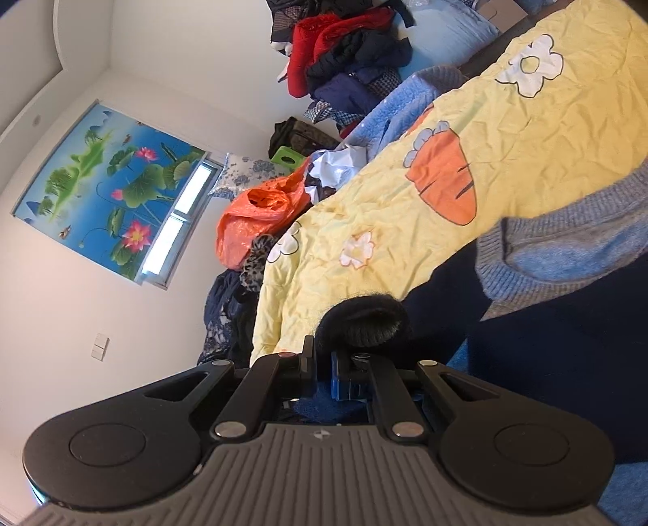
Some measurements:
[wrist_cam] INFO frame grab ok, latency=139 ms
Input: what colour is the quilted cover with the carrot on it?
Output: It's yellow.
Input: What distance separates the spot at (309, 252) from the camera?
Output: The range from the camera to the spot at (309, 252) is 598 millimeters.
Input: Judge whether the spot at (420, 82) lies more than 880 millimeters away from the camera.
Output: no
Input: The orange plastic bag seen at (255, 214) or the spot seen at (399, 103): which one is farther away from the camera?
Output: Between the spot seen at (399, 103) and the orange plastic bag seen at (255, 214), the one that lies farther from the camera is the orange plastic bag.
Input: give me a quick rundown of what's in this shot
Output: A black gripper is in front of a dark garment with a grey-blue knit neckline on a yellow carrot-and-flower quilt, with piles of clothes, an orange plastic bag and a window with a lotus-pattern blind behind.
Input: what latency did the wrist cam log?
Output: 139 ms
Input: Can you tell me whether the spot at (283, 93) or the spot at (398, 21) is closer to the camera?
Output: Checking the spot at (283, 93) against the spot at (398, 21), the one with less depth is the spot at (398, 21).
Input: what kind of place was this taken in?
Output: It looks like a bedroom with clothes piled around a bed.
